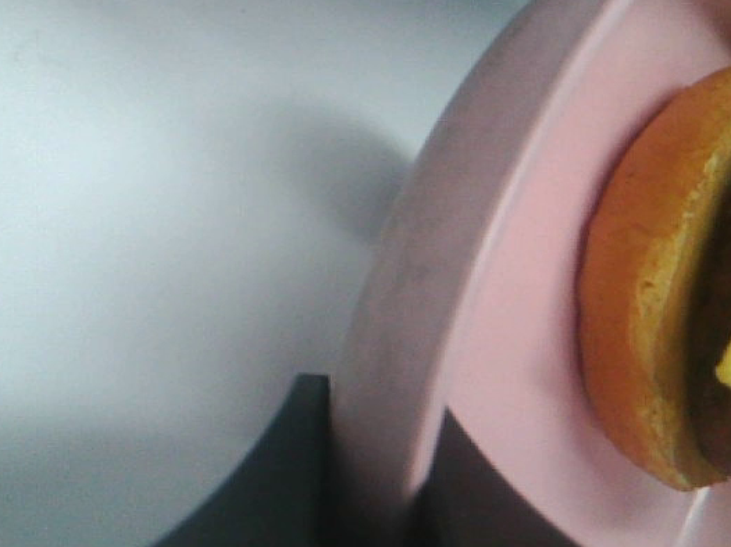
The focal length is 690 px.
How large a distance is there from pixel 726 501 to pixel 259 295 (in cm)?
14.8

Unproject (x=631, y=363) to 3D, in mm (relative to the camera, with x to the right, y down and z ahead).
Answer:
(53, 18, 141)

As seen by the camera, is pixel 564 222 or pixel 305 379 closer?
pixel 305 379

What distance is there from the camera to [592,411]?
162 mm

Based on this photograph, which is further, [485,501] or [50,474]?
[50,474]

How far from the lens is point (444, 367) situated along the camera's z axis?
0.079 metres

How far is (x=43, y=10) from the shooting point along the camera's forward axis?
0.172m

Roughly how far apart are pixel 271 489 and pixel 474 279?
1.31 inches

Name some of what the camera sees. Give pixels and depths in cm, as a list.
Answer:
- burger (664, 285): 13.6 cm
- pink plate (471, 285): 8.0 cm

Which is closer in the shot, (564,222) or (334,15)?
(564,222)

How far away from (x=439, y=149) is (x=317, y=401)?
0.041 m

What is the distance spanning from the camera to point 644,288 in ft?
0.450

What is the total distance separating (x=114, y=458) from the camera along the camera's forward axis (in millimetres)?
198

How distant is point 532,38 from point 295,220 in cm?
15.2

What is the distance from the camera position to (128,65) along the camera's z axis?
19.0 centimetres

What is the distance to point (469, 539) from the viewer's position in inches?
2.84

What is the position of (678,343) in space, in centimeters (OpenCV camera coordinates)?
(6.2, 1.4, 14.0)

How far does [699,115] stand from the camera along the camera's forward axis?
14.6 cm
